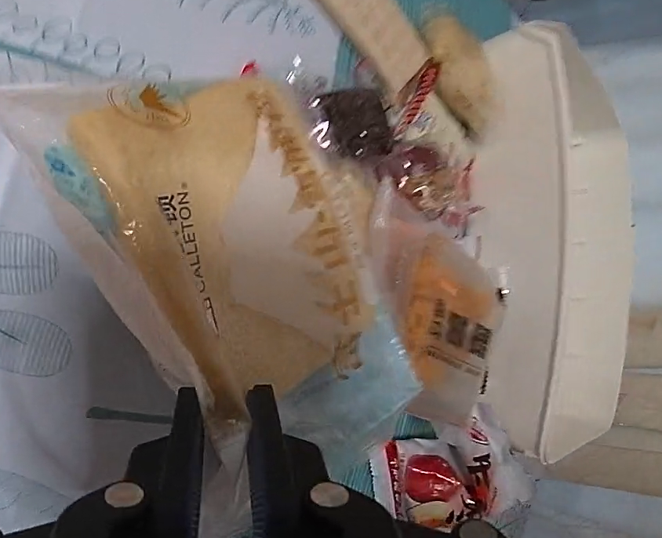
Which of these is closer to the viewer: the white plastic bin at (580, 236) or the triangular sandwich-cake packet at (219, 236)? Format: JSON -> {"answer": "triangular sandwich-cake packet"}
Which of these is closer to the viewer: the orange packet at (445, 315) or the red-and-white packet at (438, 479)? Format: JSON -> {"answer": "orange packet"}
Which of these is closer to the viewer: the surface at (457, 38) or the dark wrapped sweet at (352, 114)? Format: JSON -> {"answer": "dark wrapped sweet at (352, 114)"}
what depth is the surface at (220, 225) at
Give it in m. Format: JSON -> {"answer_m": 0.14}
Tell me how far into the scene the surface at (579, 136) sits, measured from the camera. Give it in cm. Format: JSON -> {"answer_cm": 49}
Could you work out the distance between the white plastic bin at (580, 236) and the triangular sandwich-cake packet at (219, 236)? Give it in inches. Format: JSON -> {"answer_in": 18}
